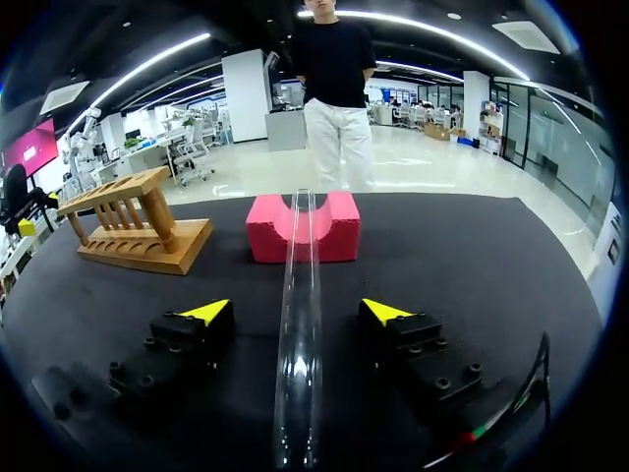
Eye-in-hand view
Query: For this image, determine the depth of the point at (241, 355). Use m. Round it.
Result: The camera is 0.1 meters from the point at (241, 355).
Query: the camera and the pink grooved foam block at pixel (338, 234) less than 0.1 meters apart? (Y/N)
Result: N
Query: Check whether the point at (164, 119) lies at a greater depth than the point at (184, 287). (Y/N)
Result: Y
